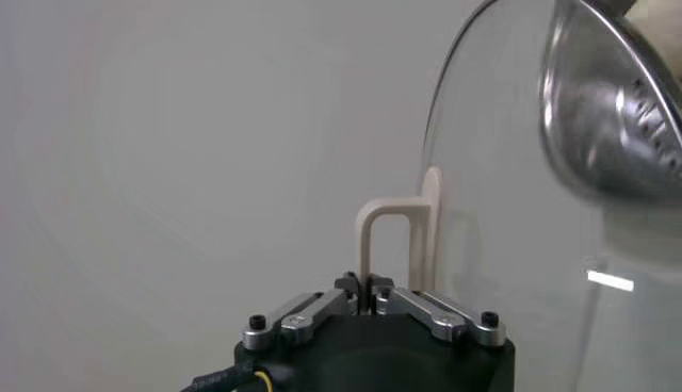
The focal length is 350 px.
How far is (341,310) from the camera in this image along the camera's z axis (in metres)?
0.186

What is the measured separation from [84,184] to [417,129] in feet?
1.737

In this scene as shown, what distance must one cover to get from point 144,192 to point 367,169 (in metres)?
0.351

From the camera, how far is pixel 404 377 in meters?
0.123

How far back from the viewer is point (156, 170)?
54.3cm

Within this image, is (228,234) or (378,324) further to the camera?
(228,234)

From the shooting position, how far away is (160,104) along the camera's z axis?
0.536 metres

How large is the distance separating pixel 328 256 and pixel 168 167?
283 millimetres

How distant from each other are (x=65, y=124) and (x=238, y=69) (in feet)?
0.971

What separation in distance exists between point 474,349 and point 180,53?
1.855 ft

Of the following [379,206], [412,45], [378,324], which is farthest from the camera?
[412,45]

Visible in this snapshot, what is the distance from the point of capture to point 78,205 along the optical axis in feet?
1.829

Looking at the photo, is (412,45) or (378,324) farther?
(412,45)

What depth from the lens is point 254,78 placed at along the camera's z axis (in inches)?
20.39

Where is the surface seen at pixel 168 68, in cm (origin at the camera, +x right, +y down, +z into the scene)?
(-26.8, -19.9, 53.1)

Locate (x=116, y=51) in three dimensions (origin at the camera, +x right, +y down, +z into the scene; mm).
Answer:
(-354, -229, 538)

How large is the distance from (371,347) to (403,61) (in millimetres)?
452

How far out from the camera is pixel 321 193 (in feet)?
1.708

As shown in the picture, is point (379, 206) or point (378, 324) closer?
point (378, 324)

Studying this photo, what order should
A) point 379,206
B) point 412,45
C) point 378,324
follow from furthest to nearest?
point 412,45 > point 379,206 > point 378,324

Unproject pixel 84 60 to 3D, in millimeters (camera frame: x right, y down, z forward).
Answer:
(-408, -218, 543)

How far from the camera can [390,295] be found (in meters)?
0.194

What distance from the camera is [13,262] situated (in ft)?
1.908
